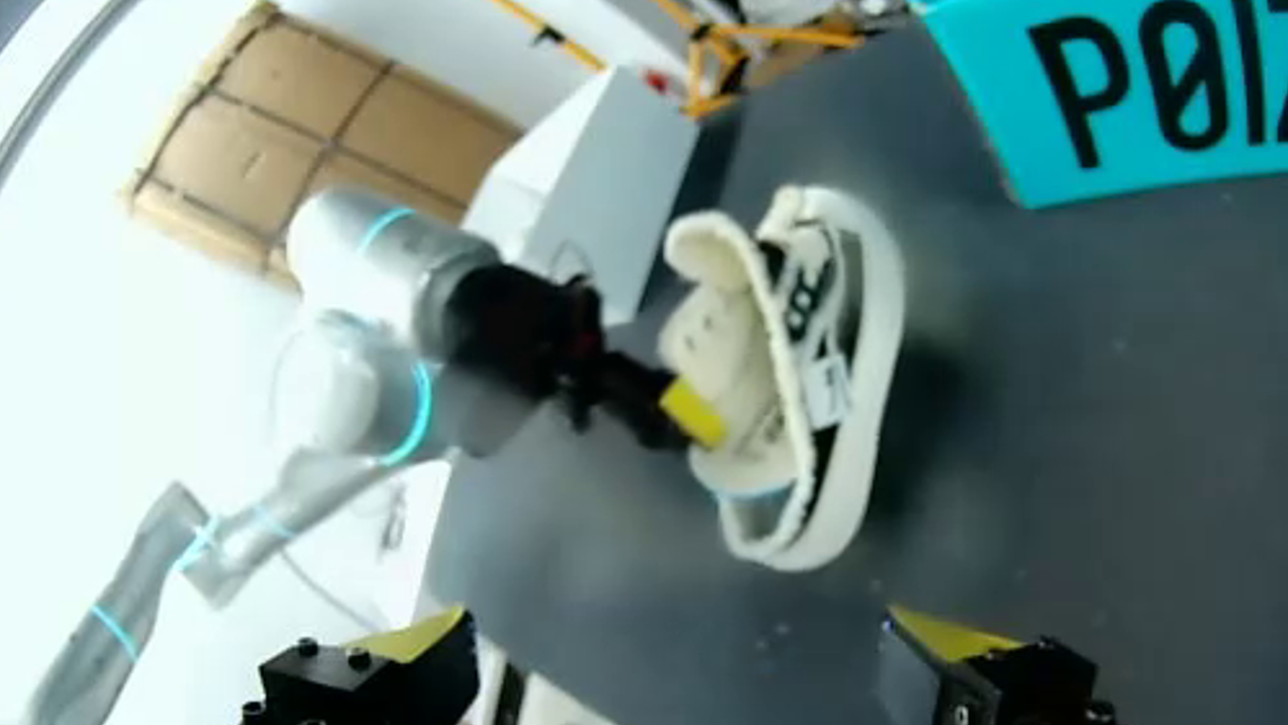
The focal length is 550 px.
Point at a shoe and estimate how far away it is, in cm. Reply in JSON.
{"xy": [785, 339], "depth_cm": 25.9}
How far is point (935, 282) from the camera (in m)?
0.31
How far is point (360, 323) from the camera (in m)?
0.34
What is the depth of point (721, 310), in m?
0.30
